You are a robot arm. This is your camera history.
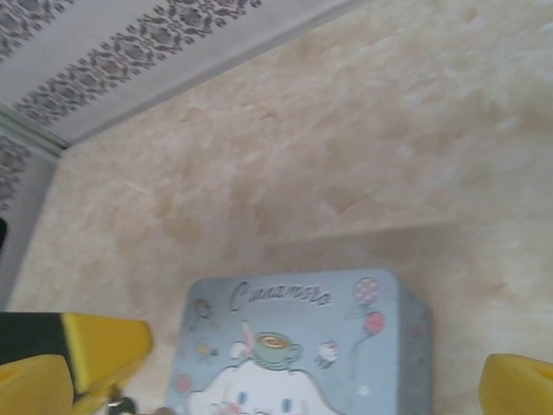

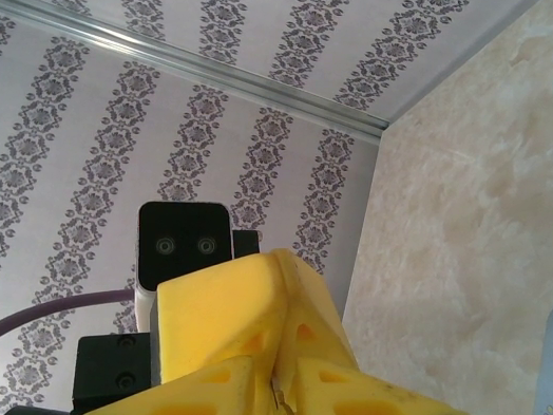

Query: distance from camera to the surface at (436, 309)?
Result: about 0.450 meters
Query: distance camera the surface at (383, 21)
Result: about 0.591 meters
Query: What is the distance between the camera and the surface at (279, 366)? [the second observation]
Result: about 0.094 meters
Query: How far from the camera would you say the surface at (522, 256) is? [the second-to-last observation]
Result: about 0.275 meters
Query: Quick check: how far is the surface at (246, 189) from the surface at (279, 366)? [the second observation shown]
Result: about 0.697 meters
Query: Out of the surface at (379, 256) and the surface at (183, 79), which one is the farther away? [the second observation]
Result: the surface at (183, 79)
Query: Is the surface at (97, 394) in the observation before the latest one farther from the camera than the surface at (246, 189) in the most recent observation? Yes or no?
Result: no
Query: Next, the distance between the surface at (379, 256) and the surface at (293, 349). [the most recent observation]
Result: about 0.573 meters
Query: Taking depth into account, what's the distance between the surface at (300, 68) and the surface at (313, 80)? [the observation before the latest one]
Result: about 0.036 meters
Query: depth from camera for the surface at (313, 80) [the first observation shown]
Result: about 0.472 meters
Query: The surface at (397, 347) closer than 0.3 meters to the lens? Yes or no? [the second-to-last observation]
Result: yes
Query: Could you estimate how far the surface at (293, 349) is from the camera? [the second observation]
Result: about 0.093 meters
